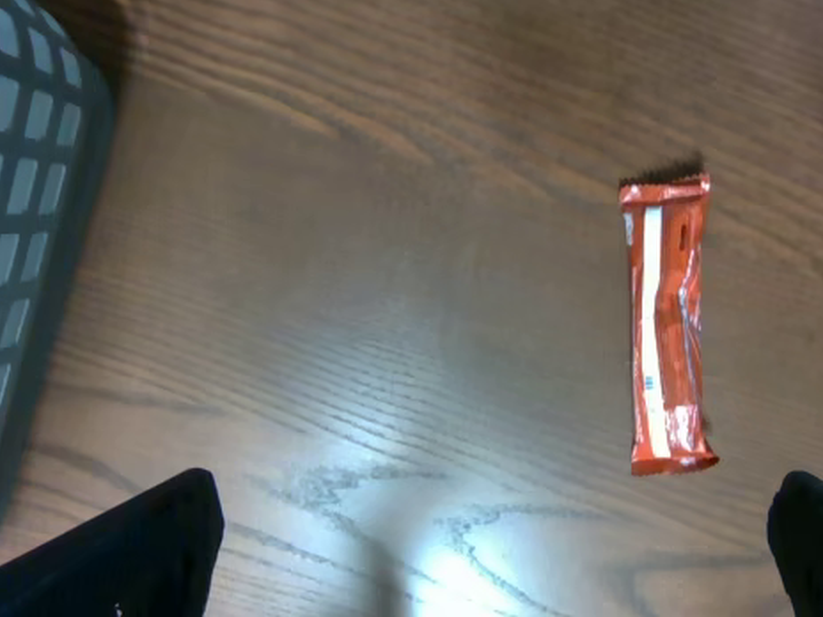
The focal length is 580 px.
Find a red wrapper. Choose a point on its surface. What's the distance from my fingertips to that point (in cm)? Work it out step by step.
Where the fingertips would meet: pixel (487, 502), depth ≈ 9.5 cm
Red wrapper: pixel (664, 208), depth ≈ 34.2 cm
Ahead = object depth − fingertip depth = 34.2 − 9.5 = 24.7 cm
Right of the fingertips ≈ 10.2 cm
Down from the fingertips ≈ -8.8 cm
Total distance = √(ahead² + right² + down²) = √(24.7² + 10.2² + (-8.8)²) = 28.1 cm
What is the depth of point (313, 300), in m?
0.353
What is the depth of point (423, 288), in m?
0.354
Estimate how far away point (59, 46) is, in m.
0.282
